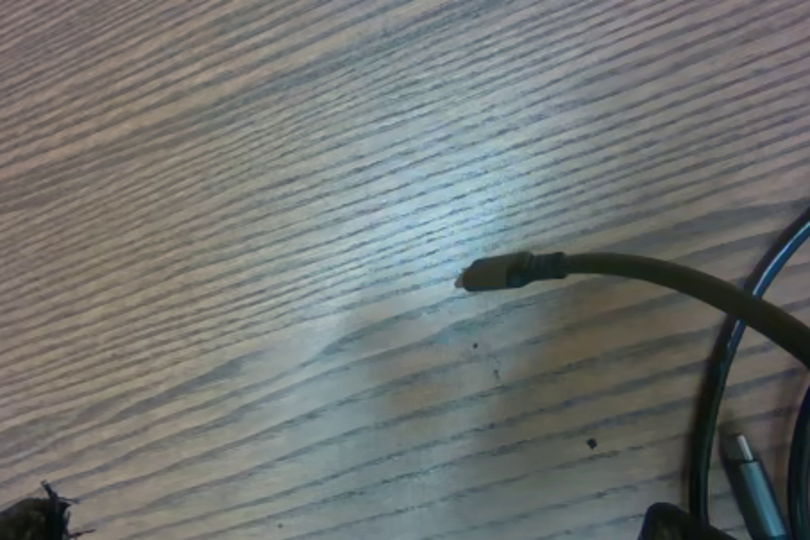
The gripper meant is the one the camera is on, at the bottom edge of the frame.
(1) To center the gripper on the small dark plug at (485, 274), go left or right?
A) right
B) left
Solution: A
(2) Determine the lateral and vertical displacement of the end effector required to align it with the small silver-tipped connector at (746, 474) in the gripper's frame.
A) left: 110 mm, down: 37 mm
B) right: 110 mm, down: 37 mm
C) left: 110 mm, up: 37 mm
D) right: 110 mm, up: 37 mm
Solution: B
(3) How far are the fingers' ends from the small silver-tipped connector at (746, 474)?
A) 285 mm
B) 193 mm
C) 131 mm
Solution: C
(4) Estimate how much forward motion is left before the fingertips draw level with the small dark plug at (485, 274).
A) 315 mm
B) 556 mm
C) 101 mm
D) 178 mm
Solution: C
